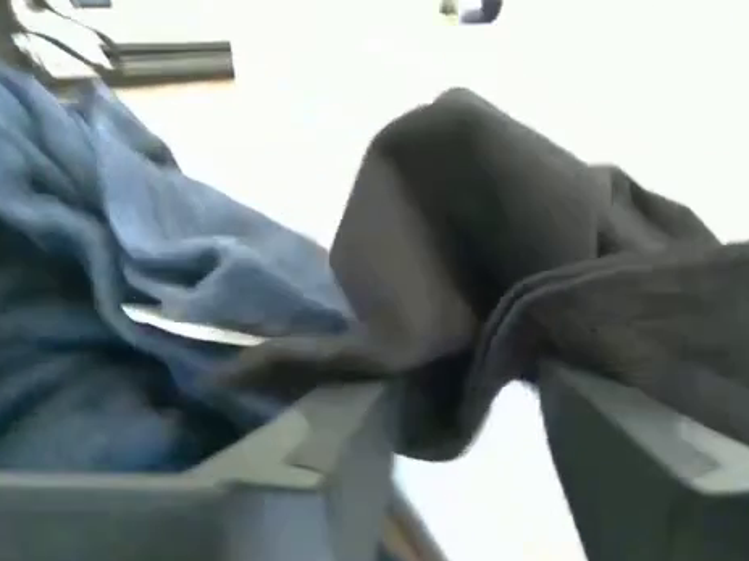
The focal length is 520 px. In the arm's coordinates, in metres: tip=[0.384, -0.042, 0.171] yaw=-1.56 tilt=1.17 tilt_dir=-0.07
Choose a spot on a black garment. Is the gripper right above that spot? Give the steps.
Black garment: pixel (630, 274)
Going straight down, the gripper lands at: (469, 380)
Offset right in the picture ≈ 0.018 m
Offset up in the picture ≈ -0.002 m
Picture right, in the arm's axes = (cos(yaw), sin(yaw)) = (cos(-1.56), sin(-1.56)) = (0.011, -1.000)
Picture up, in the arm's axes = (-sin(yaw), cos(yaw)) = (1.000, 0.011)
Move = offset right × picture right + offset up × picture up = 0.018 × (0.011, -1.000) + (-0.002) × (1.000, 0.011) = (-0.002, -0.018) m
New position = tip + move = (0.384, -0.042) + (-0.002, -0.018) = (0.382, -0.060) m
Distance to move = √((-0.002)² + (-0.018)²) = 0.018 m
Lined up (within 0.02 m)? 0.018 < 0.02, so yes
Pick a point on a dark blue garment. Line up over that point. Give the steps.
Dark blue garment: pixel (66, 274)
Going straight down, the gripper lands at: (469, 380)
Offset right in the picture ≈ -0.095 m
Offset up in the picture ≈ 0.026 m
Picture right, in the arm's axes = (cos(yaw), sin(yaw)) = (cos(-1.56), sin(-1.56)) = (0.011, -1.000)
Picture up, in the arm's axes = (-sin(yaw), cos(yaw)) = (1.000, 0.011)
Move = offset right × picture right + offset up × picture up = -0.095 × (0.011, -1.000) + 0.026 × (1.000, 0.011) = (0.025, 0.095) m
New position = tip + move = (0.384, -0.042) + (0.025, 0.095) = (0.409, 0.053) m
Distance to move = √(0.025² + 0.095²) = 0.098 m
Already lined up (within 0.02 m)? 0.098 ≥ 0.02, so no
